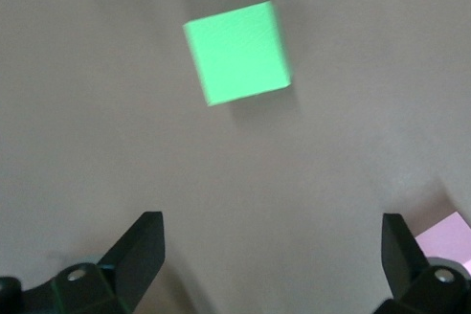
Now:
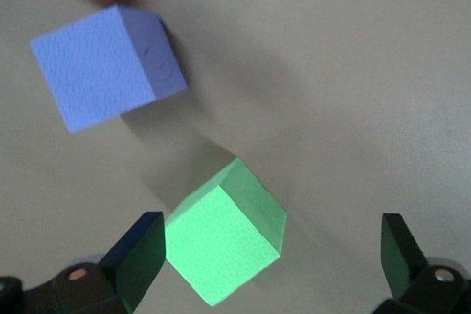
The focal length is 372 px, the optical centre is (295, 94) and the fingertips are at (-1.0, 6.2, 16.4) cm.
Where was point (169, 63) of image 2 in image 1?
out of view
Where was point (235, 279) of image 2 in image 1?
[241, 88]
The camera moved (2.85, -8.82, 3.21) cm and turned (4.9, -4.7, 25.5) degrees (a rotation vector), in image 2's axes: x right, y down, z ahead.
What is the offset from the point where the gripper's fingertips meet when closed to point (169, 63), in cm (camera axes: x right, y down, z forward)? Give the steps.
In image 1: out of view, so can't triangulate
Estimated depth ≈ 26.6 cm
Right of the camera = (x - centre x) × depth / focal length = (169 - 295) × 26.6 / 372 = -9.0 cm
Down from the camera = (y - centre y) × depth / focal length = (63 - 94) × 26.6 / 372 = -2.2 cm
Offset = (right, down, depth) - fingertips = (-9.0, -2.2, 26.6) - (-1.0, 6.2, 16.4) = (-8.0, -8.4, 10.2) cm
Between the fingers? no
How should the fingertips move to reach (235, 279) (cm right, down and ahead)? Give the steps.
In image 1: (241, 88)
Lens distortion: small
Corrected for the turn = (241, 88) rotated by (-4.9, 4.7, -25.5) degrees = (280, 136)
Parallax in y = 136 - 279 = -143 px
Pixels from centre = 136 - 94 = 42 px
Depth = (focal length × move down - pixels from centre × move ahead) / parallax = (372 × (-8.82) - 42 × 3.21) / (-143) = (-3281.04 - 134.82) / (-143) = -3415.86 / (-143) = 23.9 cm
Right of the camera = (x - centre x) × depth / focal length = (235 - 295) × 23.9 / 372 = -3.9 cm
Down from the camera = (y - centre y) × depth / focal length = (279 - 94) × 23.9 / 372 = 11.9 cm
Offset = (right, down, depth) - fingertips = (-3.9, 11.9, 23.9) - (-1.0, 6.2, 16.4) = (-2.9, 5.7, 7.5) cm
Between the fingers? no
